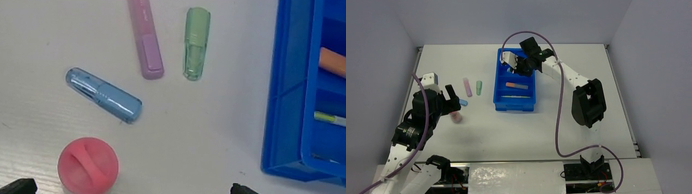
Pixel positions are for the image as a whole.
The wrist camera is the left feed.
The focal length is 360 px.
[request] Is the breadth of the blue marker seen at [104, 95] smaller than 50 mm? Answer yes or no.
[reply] yes
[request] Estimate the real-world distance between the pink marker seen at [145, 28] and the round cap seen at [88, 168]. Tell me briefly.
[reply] roughly 216 mm
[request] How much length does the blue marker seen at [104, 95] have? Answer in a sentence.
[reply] It measures roughly 85 mm.
